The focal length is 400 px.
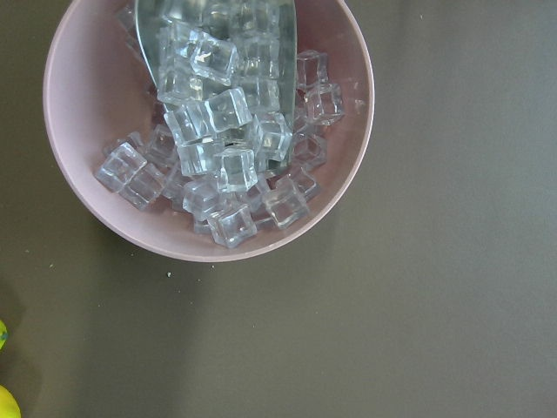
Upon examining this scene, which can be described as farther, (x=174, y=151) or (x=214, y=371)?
(x=214, y=371)

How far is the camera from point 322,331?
345 mm

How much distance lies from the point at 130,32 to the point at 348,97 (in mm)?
158

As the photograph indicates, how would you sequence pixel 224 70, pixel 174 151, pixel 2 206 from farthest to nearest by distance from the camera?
pixel 2 206
pixel 174 151
pixel 224 70

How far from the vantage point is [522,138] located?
34.6 cm

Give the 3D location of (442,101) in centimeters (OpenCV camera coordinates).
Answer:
(13.9, -9.1, 34.4)

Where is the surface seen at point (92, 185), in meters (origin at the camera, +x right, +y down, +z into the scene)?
(-0.121, -0.014, 0.260)

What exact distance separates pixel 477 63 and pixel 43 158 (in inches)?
14.81

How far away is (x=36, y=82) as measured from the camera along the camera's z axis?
33.6 cm

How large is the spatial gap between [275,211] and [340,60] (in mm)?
112

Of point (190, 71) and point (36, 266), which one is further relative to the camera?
point (36, 266)

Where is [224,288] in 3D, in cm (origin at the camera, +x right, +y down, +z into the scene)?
(-4.7, 6.9, 34.3)

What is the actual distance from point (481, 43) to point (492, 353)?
26.8 cm

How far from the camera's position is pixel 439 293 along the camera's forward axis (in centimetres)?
34.7

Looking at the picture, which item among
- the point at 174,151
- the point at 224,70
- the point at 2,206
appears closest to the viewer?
the point at 224,70

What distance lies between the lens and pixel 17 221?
33.8 cm

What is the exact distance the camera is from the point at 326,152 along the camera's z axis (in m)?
0.300

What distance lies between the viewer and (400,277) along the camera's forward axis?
1.135 ft

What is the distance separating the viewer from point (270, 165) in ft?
0.902

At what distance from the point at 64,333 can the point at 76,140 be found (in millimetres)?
177

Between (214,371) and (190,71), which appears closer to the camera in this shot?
(190,71)

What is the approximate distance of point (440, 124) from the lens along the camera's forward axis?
344 mm

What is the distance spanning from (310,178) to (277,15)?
0.108m
